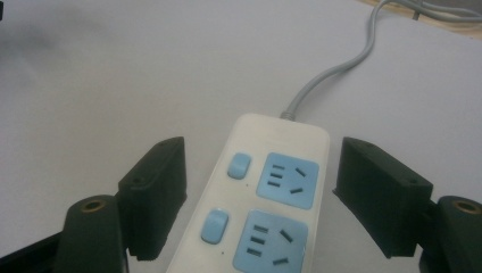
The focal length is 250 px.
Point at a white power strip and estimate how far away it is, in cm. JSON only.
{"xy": [250, 234], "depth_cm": 13.5}
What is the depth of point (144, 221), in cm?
6.8
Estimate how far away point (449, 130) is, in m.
0.21
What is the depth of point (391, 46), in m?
0.29
